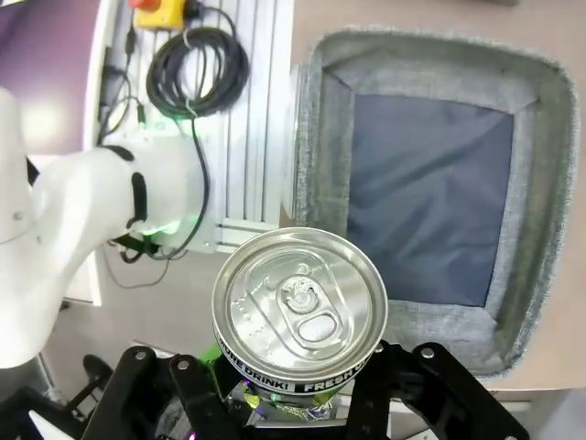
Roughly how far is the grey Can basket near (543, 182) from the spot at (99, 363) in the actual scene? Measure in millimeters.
1742 mm

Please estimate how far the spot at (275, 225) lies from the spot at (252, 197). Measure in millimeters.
56 mm

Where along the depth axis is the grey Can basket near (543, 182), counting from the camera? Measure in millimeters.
239 mm

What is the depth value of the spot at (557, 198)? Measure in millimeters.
215 mm

